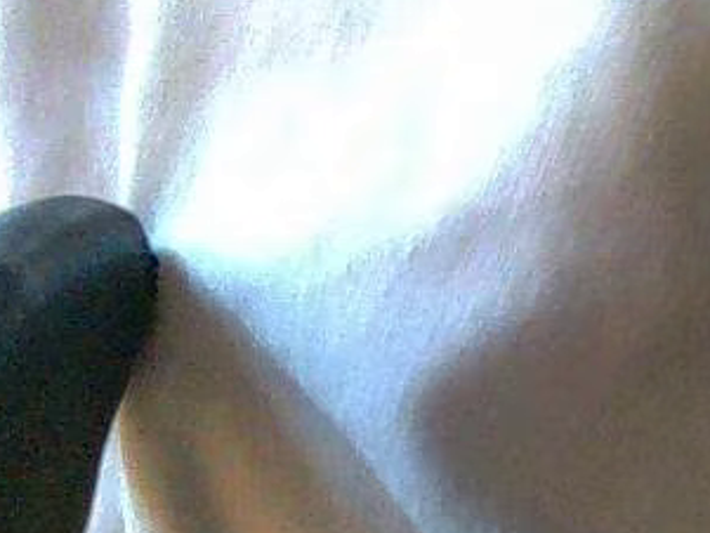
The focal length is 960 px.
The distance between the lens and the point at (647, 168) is 8 cm.
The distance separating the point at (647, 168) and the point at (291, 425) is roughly 4 cm.
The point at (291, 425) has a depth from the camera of 9 cm.
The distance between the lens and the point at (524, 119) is 8 cm.
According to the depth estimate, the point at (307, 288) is 9 cm from the camera.
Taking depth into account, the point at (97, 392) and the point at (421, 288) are 3 cm apart.
